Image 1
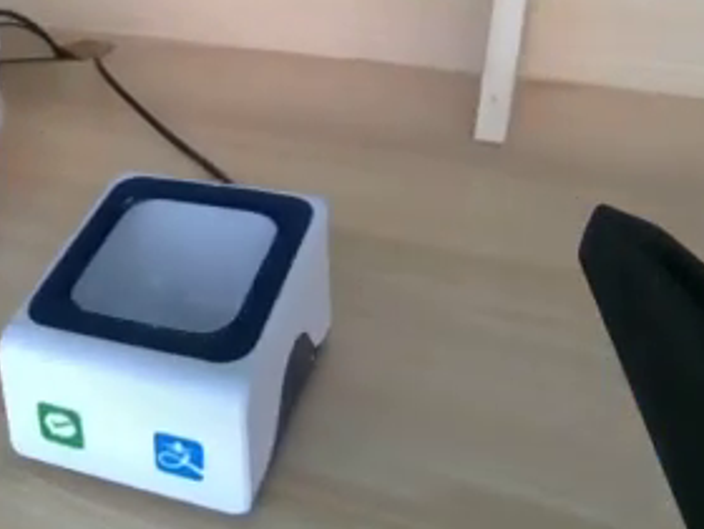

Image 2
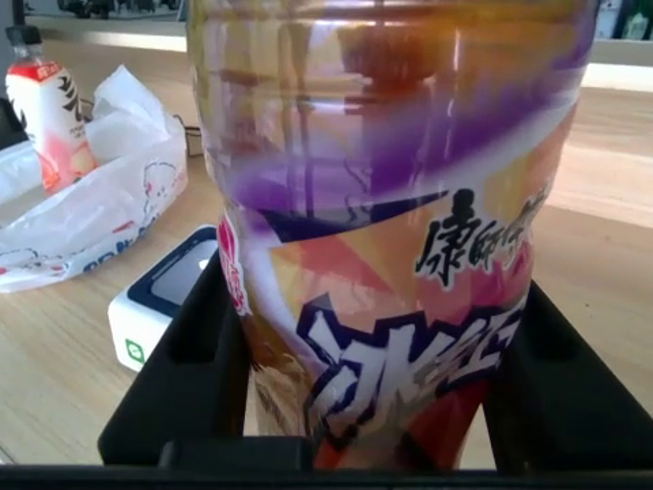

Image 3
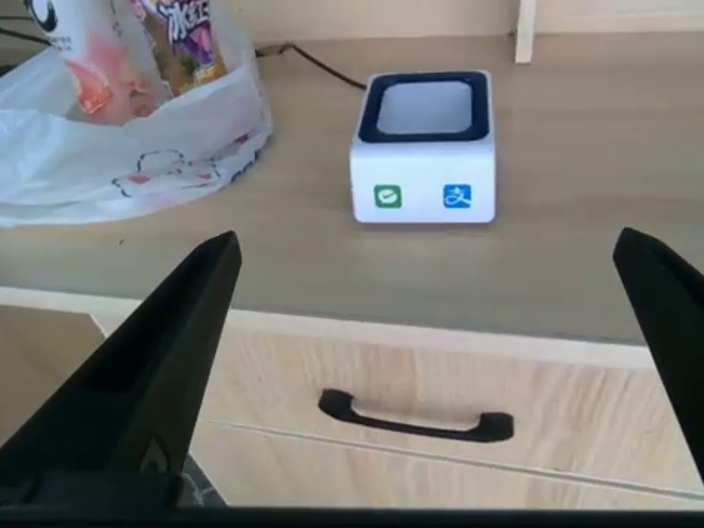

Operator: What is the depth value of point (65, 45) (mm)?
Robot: 444 mm
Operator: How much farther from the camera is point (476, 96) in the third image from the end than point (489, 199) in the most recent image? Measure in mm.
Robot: 242 mm
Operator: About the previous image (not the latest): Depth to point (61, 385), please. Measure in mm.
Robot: 321 mm
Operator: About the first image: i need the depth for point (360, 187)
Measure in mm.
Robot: 481 mm
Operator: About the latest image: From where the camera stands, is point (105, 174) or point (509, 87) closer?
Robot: point (105, 174)
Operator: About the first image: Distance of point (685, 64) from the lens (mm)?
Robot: 565 mm
